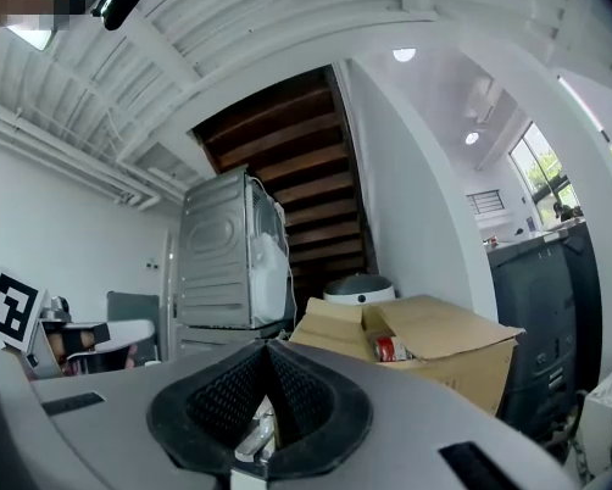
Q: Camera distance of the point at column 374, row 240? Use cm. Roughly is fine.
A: 216
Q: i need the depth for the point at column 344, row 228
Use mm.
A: 2061
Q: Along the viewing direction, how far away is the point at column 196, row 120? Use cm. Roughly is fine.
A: 112
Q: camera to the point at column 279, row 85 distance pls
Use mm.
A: 1280
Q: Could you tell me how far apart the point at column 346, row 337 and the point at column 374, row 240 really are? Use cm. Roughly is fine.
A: 168
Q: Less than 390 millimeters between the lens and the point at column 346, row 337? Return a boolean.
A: False
